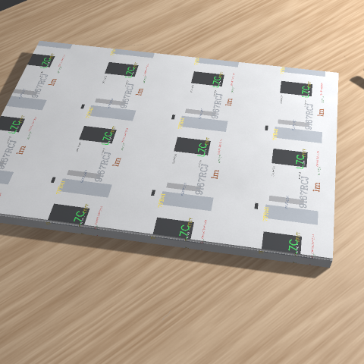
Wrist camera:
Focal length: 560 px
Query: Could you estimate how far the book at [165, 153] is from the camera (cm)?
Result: 39
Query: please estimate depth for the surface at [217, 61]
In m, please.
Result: 0.45
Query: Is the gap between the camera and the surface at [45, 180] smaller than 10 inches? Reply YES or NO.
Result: NO
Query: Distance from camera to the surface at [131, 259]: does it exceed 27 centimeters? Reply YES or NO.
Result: YES
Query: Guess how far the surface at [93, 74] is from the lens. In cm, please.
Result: 44
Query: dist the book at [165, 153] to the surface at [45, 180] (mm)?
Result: 83
